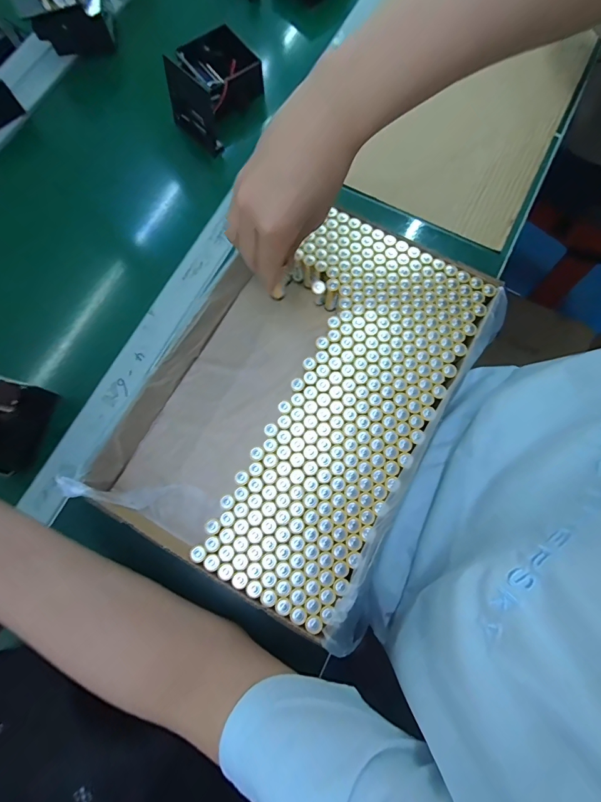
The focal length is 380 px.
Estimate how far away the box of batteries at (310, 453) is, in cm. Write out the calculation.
Endpoints: (407, 239), (208, 576)
True span ≈ 39.5 cm
Apparent span = √((407 - 208)² + (576 - 239)²) = 391 px
Depth = focal length · true span / apparent span = 380 · 39.5 / 391 = 38.4 cm
